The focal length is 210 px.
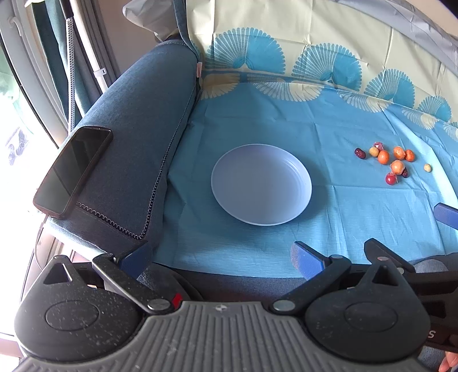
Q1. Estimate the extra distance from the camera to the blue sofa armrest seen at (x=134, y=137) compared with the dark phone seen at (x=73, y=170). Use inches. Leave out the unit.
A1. 3.5

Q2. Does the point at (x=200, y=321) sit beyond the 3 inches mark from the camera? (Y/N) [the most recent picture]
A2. N

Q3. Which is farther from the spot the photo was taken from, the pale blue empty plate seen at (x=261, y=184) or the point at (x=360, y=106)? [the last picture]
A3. point at (x=360, y=106)

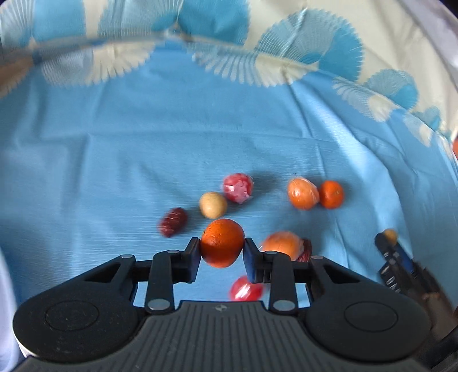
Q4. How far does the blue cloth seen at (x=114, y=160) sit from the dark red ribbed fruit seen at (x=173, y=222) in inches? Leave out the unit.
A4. 4.1

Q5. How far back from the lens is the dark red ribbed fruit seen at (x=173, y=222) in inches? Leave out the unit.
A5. 7.8

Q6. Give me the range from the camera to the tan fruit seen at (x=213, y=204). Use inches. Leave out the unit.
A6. 8.1

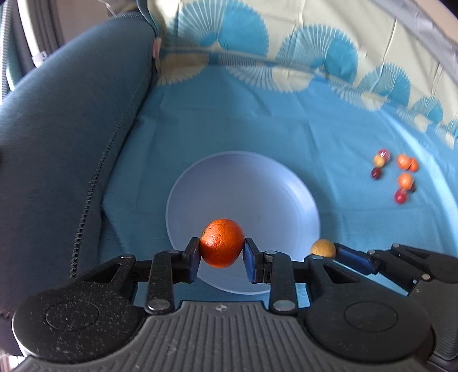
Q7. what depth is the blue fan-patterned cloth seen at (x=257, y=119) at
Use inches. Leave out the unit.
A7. 15.6

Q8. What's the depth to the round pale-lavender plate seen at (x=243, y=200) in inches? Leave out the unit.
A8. 11.4

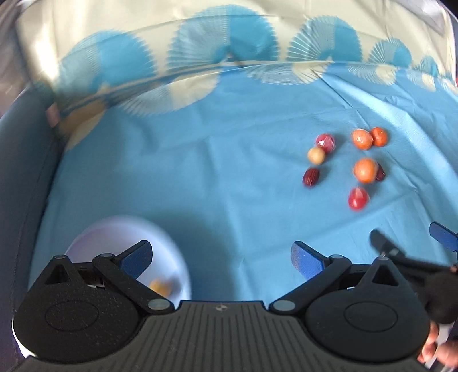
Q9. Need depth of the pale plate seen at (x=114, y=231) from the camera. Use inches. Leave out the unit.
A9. 9.9

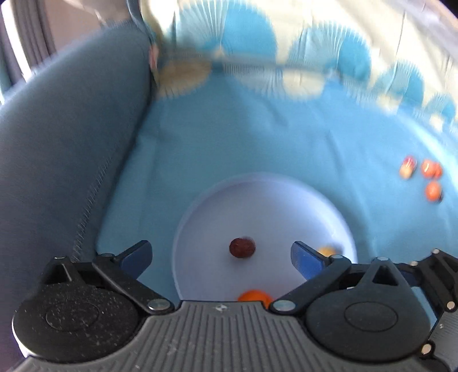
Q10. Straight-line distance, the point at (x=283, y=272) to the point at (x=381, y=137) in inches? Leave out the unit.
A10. 15.2

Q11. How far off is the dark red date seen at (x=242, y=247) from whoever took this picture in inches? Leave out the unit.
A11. 8.2

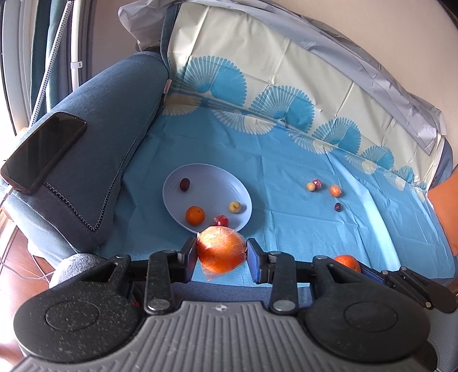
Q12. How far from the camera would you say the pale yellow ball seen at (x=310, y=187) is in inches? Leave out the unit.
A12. 23.8

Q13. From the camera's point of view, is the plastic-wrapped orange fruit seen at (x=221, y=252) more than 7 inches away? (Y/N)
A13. N

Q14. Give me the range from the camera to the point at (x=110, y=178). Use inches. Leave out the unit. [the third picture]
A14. 11.2

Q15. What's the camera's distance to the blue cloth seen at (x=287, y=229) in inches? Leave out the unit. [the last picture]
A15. 19.2

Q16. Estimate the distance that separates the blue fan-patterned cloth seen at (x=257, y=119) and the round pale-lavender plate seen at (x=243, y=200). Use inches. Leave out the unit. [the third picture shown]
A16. 7.4

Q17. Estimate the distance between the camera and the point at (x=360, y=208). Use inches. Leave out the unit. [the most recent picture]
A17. 25.2

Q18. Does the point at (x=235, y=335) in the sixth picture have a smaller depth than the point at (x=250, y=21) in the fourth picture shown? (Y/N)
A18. Y

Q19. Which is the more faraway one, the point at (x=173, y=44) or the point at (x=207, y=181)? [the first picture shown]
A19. point at (x=173, y=44)

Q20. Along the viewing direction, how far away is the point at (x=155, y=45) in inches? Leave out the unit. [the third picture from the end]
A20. 14.7

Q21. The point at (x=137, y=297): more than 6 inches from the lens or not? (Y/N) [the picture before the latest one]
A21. N

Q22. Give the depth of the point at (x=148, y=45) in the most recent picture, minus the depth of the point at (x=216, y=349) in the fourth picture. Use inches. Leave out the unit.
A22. 23.0

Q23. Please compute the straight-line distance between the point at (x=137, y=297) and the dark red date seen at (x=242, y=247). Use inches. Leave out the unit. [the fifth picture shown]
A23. 6.1

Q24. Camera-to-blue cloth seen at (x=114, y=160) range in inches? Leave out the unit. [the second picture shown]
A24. 8.7

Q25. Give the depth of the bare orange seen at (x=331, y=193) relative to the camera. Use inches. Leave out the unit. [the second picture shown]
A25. 9.6

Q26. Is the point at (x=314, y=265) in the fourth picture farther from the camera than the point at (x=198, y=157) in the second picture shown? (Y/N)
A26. N

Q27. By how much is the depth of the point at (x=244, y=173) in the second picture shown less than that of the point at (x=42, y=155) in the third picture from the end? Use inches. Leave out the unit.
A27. 3.5

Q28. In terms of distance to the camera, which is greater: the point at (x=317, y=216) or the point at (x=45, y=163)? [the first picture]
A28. point at (x=45, y=163)

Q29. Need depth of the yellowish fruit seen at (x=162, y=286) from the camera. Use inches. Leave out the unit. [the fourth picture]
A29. 8.3

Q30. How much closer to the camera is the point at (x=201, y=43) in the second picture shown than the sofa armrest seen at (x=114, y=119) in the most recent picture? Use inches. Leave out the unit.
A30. 2.3

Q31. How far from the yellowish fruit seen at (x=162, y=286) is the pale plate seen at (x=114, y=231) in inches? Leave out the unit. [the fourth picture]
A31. 3.9

